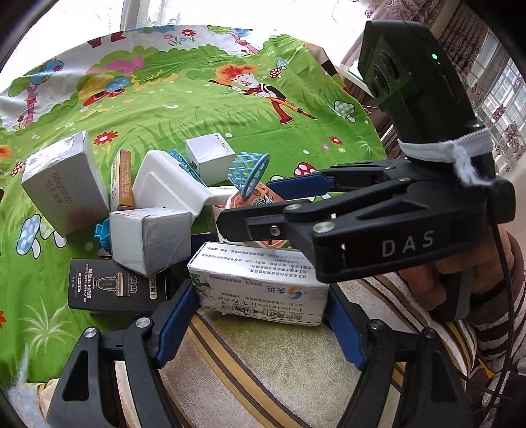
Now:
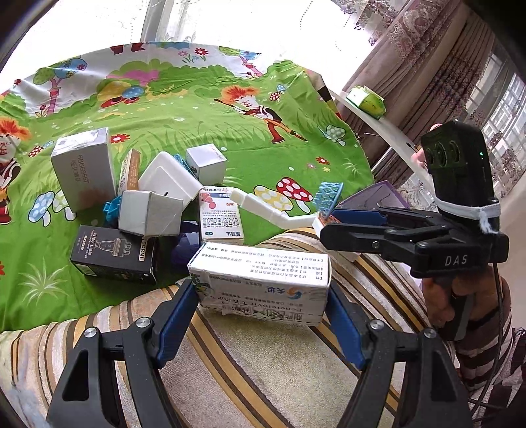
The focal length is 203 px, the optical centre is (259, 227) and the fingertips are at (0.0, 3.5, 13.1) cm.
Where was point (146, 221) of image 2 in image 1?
[144, 257]
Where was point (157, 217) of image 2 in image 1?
[158, 246]
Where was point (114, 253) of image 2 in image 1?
[118, 292]
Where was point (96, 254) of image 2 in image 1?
[97, 297]
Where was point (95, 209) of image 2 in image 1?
[88, 230]
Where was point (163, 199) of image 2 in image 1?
[161, 221]
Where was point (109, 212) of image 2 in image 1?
[102, 239]
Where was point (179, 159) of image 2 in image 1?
[177, 156]
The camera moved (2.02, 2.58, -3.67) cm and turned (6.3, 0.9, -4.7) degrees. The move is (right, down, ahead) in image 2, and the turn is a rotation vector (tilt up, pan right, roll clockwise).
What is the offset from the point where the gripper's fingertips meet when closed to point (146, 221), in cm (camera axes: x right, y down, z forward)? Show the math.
Same point in image 1: (144, 257)
Lens distortion: large, but it has little effect on this depth
With the camera's turn undone = (144, 257) rotated by (-6.3, -0.9, 4.7) degrees = (134, 271)
Parallax in y = 271 - 221 = 50 px
Pixels from centre = 271 - 227 = 44 px
Depth = (focal length * move down - pixels from centre * move ahead) / parallax = (203 * 2.58 - 44 * (-3.67)) / 50 = (523.74 - (-161.48)) / 50 = 685.22 / 50 = 13.7 cm
Right of the camera ≈ -8.6 cm
Down from the camera ≈ -0.5 cm
Offset = (right, down, depth) - fingertips = (-8.6, -0.5, 13.7) - (0.0, 3.5, 13.1) = (-8.6, -4.0, 0.6) cm
Is that point where the fingertips would close? no
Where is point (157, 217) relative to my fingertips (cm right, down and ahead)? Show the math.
Same point in image 1: (158, 246)
Lens distortion: small
With the camera's turn undone = (158, 246) rotated by (-6.3, -0.9, 4.7) degrees = (150, 260)
Parallax in y = 260 - 217 = 43 px
Pixels from centre = 260 - 227 = 33 px
Depth = (focal length * move down - pixels from centre * move ahead) / parallax = (203 * 2.58 - 33 * (-3.67)) / 43 = (523.74 - (-121.11)) / 43 = 644.85 / 43 = 15.0 cm
Right of the camera ≈ -8.3 cm
Down from the camera ≈ -0.8 cm
Offset = (right, down, depth) - fingertips = (-8.3, -0.8, 15.0) - (0.0, 3.5, 13.1) = (-8.3, -4.3, 1.9) cm
Is that point where the fingertips would close? no
